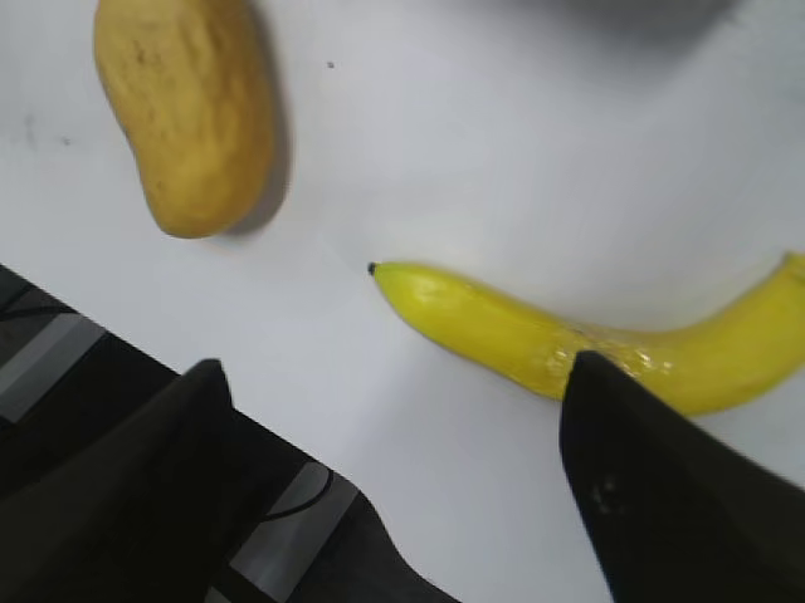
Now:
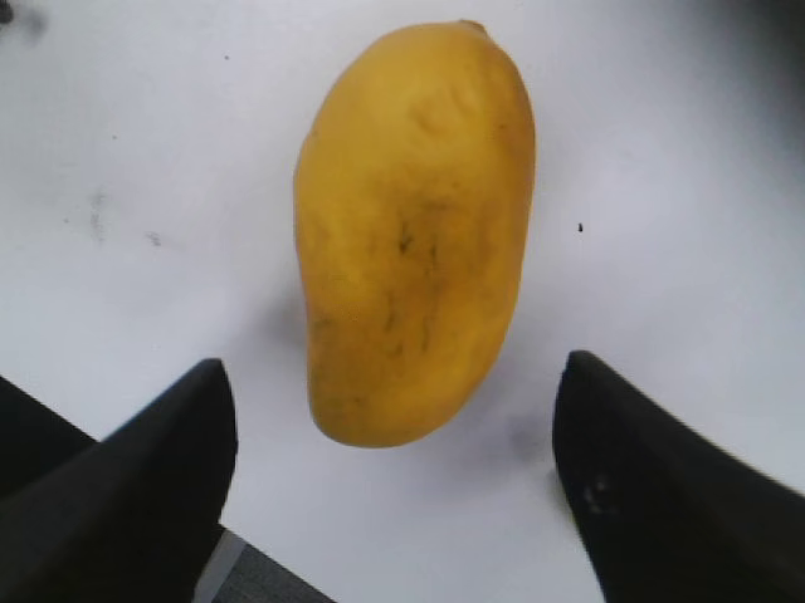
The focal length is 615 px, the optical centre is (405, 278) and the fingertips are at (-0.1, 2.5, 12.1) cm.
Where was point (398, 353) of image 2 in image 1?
[163, 137]
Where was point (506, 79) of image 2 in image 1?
out of view
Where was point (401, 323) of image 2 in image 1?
[157, 114]
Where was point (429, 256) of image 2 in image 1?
[156, 60]
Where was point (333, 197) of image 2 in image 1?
[102, 43]
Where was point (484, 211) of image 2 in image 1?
[183, 24]
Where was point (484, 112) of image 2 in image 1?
out of view
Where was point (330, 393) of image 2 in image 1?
[146, 187]
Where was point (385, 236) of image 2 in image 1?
[129, 55]
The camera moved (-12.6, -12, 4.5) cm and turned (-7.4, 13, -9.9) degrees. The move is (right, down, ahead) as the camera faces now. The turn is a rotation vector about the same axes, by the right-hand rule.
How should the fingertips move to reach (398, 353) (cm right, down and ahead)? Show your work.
Match in image 1: (163, 137)
Lens distortion: small
With the camera's turn undone = (163, 137) rotated by (7.4, -13, 9.9) degrees = (9, -35)
Disparity in x = 9 - 398 = -389 px
Pixels from centre = 9 - 405 = -396 px
Depth = (focal length * move right - pixels from centre * move ahead) / disparity = (615 * (-12.6) - (-396) * 4.5) / (-389) = (-7749 - (-1782)) / (-389) = -5967 / (-389) = 15.3 cm
Right of the camera = (x - centre x) * depth / focal length = (398 - 405) * 15.3 / 615 = -0.2 cm
Down from the camera = (y - centre y) * depth / focal length = (353 - 278) * 15.3 / 615 = 1.9 cm
From the fingertips = (right, down, depth) - fingertips = (-0.2, 1.9, 15.3) - (-0.1, 2.5, 12.1) = (-0.1, -0.6, 3.2) cm
Between the fingers? no
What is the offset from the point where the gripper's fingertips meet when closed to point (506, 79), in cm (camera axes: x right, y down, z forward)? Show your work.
Match in image 1: out of view, so can't triangulate
Estimated depth ~ 14.3 cm
Right of the camera = (x - centre x) * depth / focal length = (506 - 405) * 14.3 / 615 = 2.3 cm
Down from the camera = (y - centre y) * depth / focal length = (79 - 278) * 14.3 / 615 = -4.6 cm
From the fingertips = (right, down, depth) - fingertips = (2.3, -4.6, 14.3) - (-0.1, 2.5, 12.1) = (2.4, -7.1, 2.2) cm
Between the fingers? no
